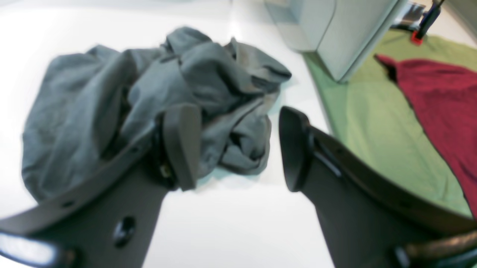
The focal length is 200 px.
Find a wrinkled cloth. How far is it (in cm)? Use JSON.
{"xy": [108, 88], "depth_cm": 23.3}
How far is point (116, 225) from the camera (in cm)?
6.4
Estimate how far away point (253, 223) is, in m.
0.238
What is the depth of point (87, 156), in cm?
21.2
